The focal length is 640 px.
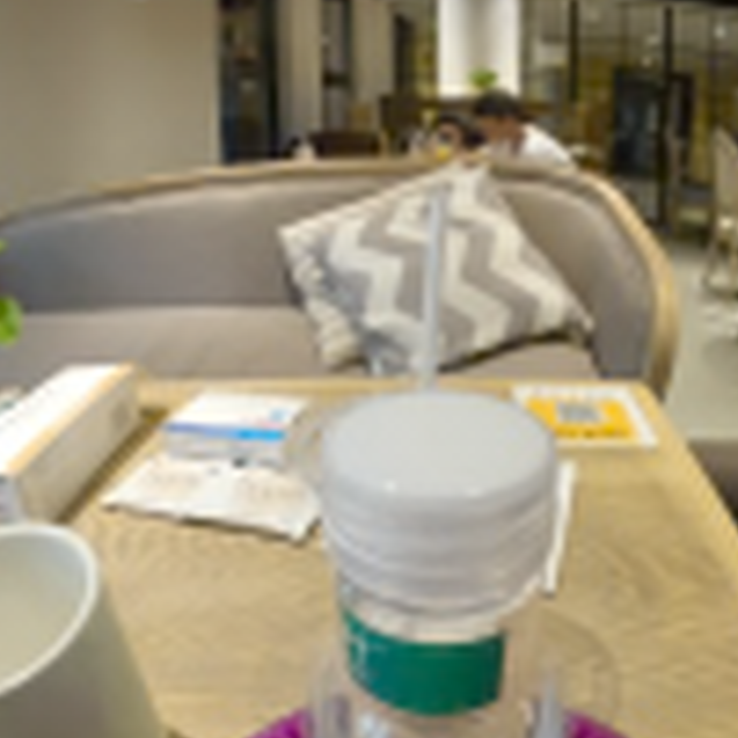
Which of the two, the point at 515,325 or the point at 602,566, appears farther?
the point at 515,325

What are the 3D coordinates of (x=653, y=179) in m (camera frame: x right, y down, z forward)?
(2.666, -1.927, 5.562)

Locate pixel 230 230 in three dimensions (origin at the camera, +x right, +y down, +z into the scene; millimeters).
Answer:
(-321, -325, 1431)

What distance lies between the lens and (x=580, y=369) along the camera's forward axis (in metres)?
1.04

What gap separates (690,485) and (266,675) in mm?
288

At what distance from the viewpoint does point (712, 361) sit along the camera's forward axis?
2426 mm

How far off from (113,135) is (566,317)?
2.13 meters

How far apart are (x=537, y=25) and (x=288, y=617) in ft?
20.80

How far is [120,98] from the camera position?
2.43 m

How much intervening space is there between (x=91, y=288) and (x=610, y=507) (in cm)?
147.1

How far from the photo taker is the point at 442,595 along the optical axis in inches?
3.20

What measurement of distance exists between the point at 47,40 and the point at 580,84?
500.9 centimetres

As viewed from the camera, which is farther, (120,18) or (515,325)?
(120,18)

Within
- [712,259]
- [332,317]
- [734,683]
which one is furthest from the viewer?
[712,259]

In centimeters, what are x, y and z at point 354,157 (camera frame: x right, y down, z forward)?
(-11.0, -129.2, 373.8)

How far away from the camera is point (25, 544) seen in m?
0.20

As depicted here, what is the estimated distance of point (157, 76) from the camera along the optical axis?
2.70m

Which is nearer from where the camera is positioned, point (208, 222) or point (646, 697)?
point (646, 697)

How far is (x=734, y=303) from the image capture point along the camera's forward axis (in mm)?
3246

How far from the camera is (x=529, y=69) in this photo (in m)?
5.52

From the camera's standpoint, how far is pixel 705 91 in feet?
16.81

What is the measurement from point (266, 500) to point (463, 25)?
16.671ft

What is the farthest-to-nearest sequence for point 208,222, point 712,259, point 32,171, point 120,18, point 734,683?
point 712,259 > point 120,18 > point 32,171 > point 208,222 > point 734,683
